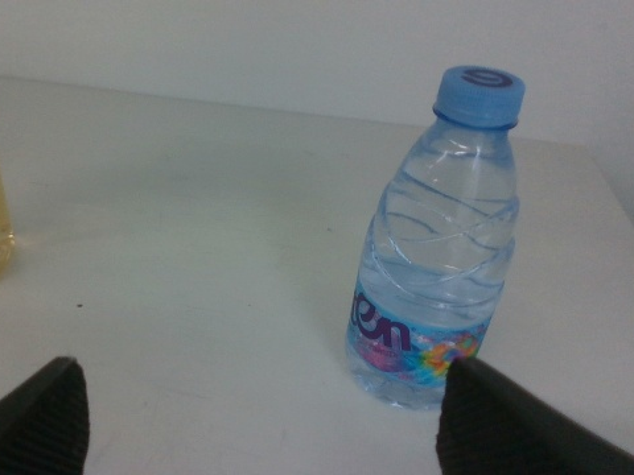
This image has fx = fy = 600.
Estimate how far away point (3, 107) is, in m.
0.596
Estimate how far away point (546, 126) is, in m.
0.586
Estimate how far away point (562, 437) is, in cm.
8.5
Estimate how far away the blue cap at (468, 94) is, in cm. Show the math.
Physical size ≈ 2.8 cm
Opposite edges: (440, 88), (520, 106)
Size in the image = √((520 − 440)² + (106 − 88)²) = 82 px
Distance from the camera = focal length × physical size / size in the image = 600 × 2.8 / 82 = 20.5 cm
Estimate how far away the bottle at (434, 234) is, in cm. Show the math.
Physical size ≈ 6.0 cm
Opposite edges: (372, 217), (511, 255)
Size in the image = √((511 − 372)² + (255 − 217)²) = 144 px
Distance from the camera = focal length × physical size / size in the image = 600 × 6.0 / 144 = 25.0 cm
